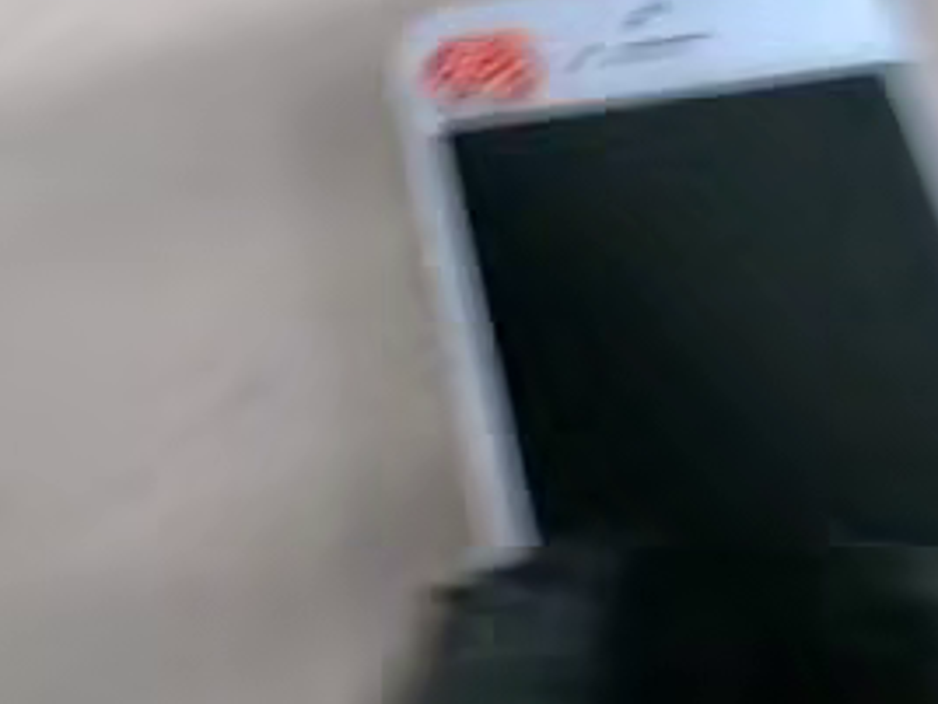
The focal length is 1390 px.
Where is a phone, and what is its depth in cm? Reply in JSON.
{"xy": [663, 138], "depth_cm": 13.7}
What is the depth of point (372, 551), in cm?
12.2
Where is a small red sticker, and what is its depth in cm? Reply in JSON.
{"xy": [477, 68], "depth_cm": 14.1}
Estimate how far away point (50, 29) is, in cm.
14.5
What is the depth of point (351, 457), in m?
0.13
